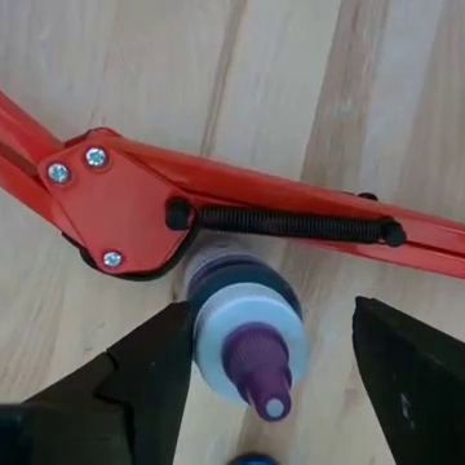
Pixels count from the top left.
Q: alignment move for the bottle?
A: Left: 6 millimetres, down: 1 millimetre.
